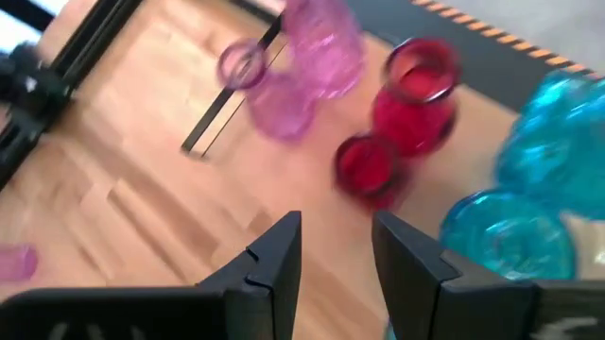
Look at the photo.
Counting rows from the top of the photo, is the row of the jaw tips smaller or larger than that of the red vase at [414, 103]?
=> larger
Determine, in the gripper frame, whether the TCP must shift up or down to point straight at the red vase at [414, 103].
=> up
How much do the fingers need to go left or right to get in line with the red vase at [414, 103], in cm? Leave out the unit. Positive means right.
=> +5.0
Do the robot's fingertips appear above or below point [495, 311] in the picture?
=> above
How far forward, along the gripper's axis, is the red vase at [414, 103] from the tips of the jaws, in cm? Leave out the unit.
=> 8.3
